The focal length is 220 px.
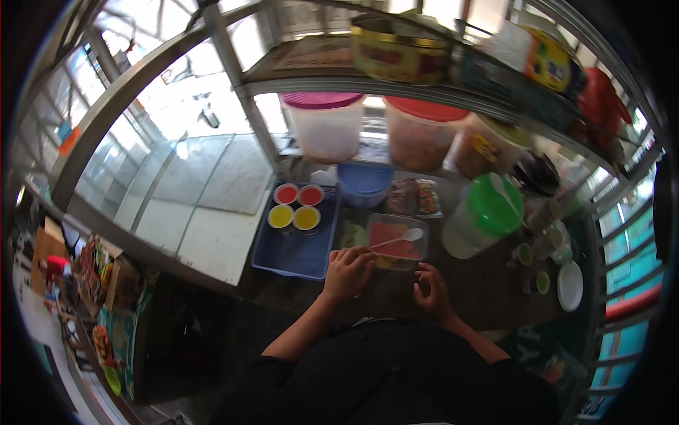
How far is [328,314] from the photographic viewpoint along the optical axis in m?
0.424

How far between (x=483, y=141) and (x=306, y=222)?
525 millimetres

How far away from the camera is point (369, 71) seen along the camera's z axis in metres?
0.311

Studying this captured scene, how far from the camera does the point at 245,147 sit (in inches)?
30.94

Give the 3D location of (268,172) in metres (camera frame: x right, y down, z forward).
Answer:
(-0.239, -0.124, 0.689)

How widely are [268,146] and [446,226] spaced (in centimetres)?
59.4

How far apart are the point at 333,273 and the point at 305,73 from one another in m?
0.405

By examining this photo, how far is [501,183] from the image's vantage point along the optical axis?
417 millimetres

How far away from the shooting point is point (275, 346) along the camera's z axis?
0.372 meters

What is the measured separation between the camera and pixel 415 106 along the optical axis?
1.274 feet

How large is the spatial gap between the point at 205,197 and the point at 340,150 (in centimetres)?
50.3

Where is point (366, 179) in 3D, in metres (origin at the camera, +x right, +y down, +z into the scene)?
(0.072, -0.081, 0.579)

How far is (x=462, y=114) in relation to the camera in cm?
36.9

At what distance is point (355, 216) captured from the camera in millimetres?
730

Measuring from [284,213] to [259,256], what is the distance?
14.5 centimetres

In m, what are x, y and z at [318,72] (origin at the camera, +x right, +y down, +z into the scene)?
(-0.040, -0.255, 0.345)

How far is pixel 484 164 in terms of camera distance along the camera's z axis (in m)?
0.497

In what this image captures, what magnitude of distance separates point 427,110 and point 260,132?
0.384 meters
